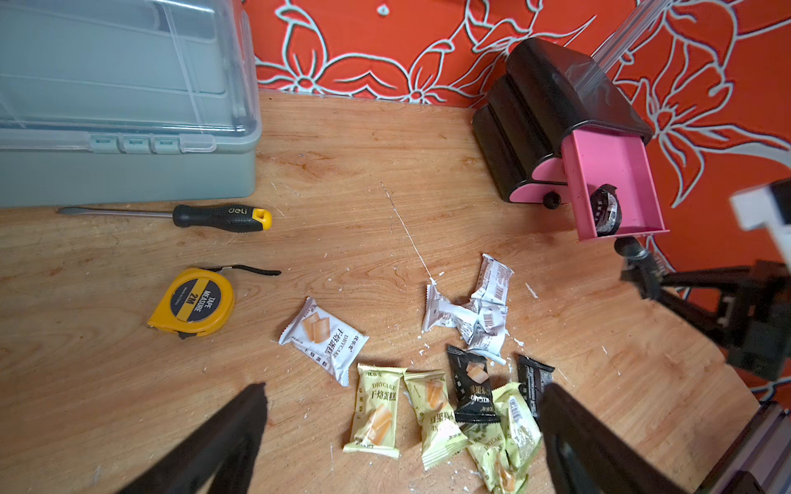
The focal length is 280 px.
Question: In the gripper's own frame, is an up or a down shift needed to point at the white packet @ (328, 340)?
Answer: Down

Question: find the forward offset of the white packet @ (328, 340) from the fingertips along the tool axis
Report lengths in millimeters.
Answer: About 155 millimetres

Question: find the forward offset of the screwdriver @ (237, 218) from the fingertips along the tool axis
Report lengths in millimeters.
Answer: About 232 millimetres

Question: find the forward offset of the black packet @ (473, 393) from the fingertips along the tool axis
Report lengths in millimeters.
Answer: About 139 millimetres

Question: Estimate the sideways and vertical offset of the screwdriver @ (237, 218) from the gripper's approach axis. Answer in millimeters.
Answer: Left: 186 millimetres, down: 36 millimetres

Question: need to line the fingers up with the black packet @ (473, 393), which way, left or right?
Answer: Right

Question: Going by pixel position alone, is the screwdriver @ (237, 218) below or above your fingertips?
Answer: Above

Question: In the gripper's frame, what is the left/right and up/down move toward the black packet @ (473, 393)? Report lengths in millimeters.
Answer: Right: 83 millimetres, down: 194 millimetres

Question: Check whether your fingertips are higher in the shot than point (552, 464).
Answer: Yes

